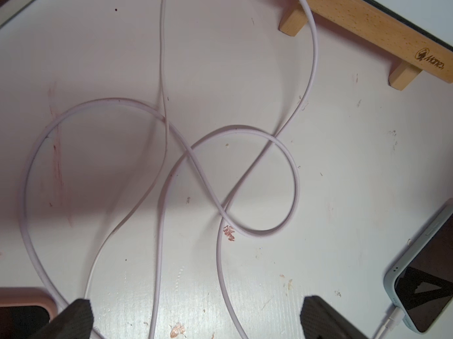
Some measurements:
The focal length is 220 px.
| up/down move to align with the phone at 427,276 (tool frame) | Down 11.8 cm. |
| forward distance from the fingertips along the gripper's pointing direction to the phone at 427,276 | 11.8 cm. |
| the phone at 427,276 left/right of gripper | Right. |
